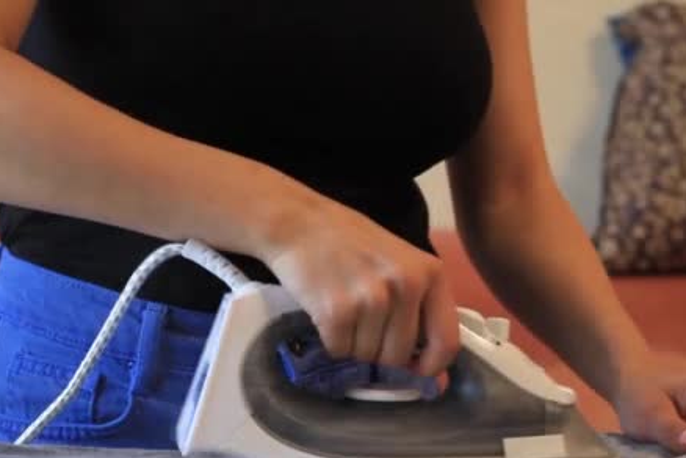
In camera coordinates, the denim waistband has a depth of 4.4 feet.
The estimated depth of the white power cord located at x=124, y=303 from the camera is 4.1 feet.
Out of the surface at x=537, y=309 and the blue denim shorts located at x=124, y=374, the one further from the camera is the surface at x=537, y=309.
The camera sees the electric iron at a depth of 4.1 feet.
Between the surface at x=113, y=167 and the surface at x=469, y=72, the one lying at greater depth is the surface at x=469, y=72.
